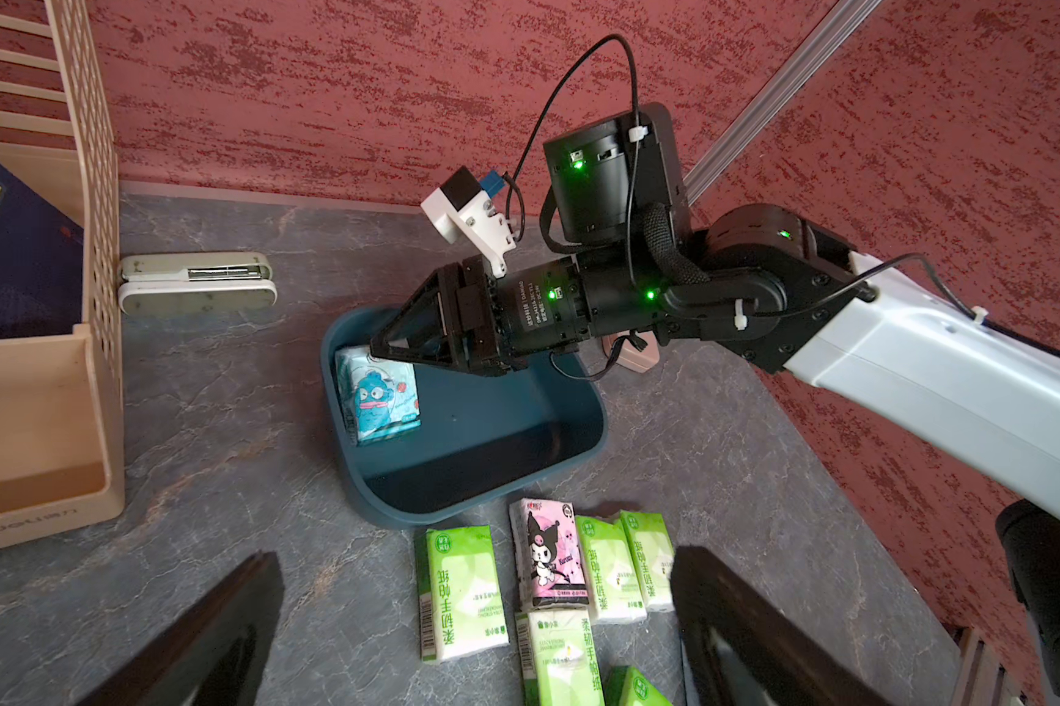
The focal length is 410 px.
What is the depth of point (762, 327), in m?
0.209
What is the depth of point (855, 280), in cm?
19.4
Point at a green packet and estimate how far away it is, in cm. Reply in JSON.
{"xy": [464, 618], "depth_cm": 27.6}
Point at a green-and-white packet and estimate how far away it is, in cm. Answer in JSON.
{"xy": [610, 572], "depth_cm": 34.0}
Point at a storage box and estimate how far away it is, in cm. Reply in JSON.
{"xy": [19, 422], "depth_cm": 23.2}
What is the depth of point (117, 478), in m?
0.235
